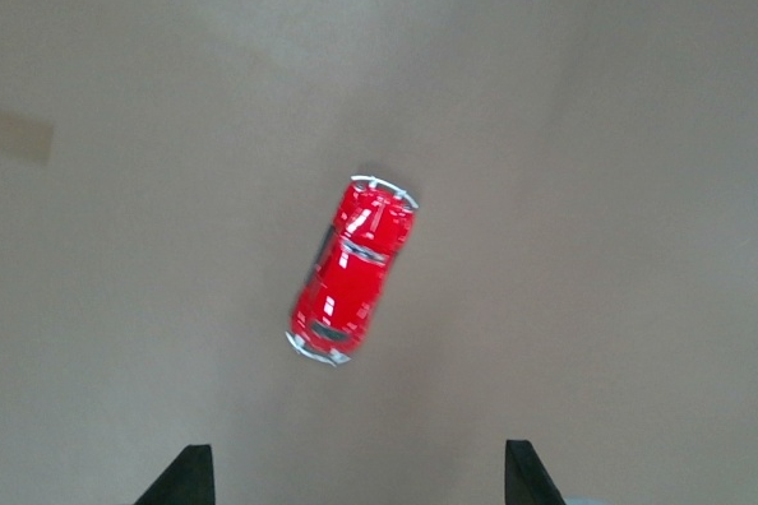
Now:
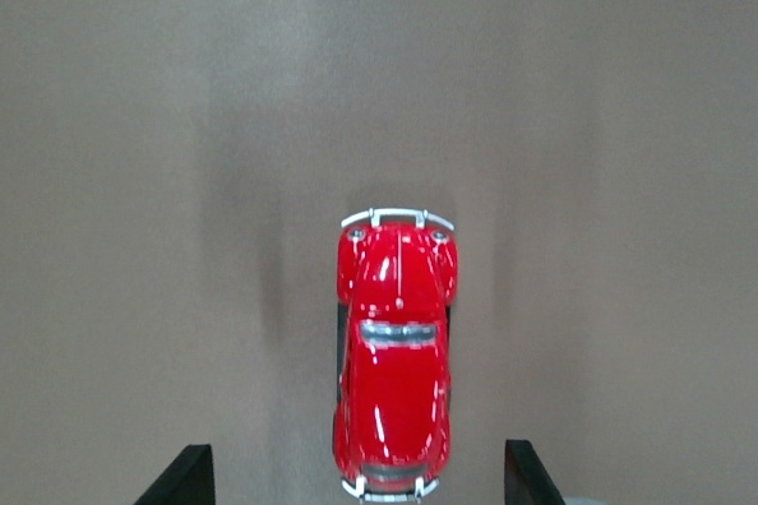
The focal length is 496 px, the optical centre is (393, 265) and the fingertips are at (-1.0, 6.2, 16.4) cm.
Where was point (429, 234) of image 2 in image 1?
[401, 204]
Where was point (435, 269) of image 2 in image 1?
[397, 226]
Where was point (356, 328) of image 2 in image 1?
[341, 240]
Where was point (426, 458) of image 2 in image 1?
[348, 335]
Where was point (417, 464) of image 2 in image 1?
[342, 333]
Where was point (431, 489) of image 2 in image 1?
[344, 361]
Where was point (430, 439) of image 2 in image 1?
[355, 326]
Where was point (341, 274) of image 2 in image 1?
[340, 207]
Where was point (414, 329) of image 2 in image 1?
[372, 253]
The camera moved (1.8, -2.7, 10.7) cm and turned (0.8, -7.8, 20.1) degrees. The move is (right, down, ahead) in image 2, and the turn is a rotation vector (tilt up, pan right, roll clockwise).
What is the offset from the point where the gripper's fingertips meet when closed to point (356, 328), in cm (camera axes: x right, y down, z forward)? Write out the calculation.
Match in image 1: (341, 240)
Lens distortion: small
Corrected for the turn = (341, 240) rotated by (-0.8, 7.8, -20.1) degrees = (403, 255)
Disparity in y = 255 - 328 = -73 px
Pixels from centre = 255 - 265 = -10 px
Depth = (focal length · move down - pixels from centre · move ahead) / disparity = (496 · (-2.7) - (-10) · 10.7) / (-73) = (-1339.2 - (-107)) / (-73) = -1232.2 / (-73) = 16.9 cm
Right of the camera = (x - centre x) · depth / focal length = (356 - 393) · 16.9 / 496 = -1.3 cm
Down from the camera = (y - centre y) · depth / focal length = (328 - 265) · 16.9 / 496 = 2.1 cm
Offset = (right, down, depth) - fingertips = (-1.3, 2.1, 16.9) - (-1.0, 6.2, 16.4) = (-0.3, -4.1, 0.5) cm
Between the fingers? no
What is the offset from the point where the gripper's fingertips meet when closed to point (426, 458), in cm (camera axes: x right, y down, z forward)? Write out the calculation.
Match in image 1: (348, 335)
Lens distortion: small
Corrected for the turn = (348, 335) rotated by (-0.8, 7.8, -20.1) degrees = (442, 341)
Disparity in y = 341 - 458 = -117 px
Pixels from centre = 341 - 265 = 76 px
Depth = (focal length · move down - pixels from centre · move ahead) / disparity = (496 · (-2.7) - 76 · 10.7) / (-117) = (-1339.2 - 813.2) / (-117) = -2152.4 / (-117) = 18.4 cm
Right of the camera = (x - centre x) · depth / focal length = (426 - 393) · 18.4 / 496 = 1.2 cm
Down from the camera = (y - centre y) · depth / focal length = (458 - 265) · 18.4 / 496 = 7.2 cm
Offset = (right, down, depth) - fingertips = (1.2, 7.2, 18.4) - (-1.0, 6.2, 16.4) = (2.2, 1.0, 2.0) cm
Between the fingers? no
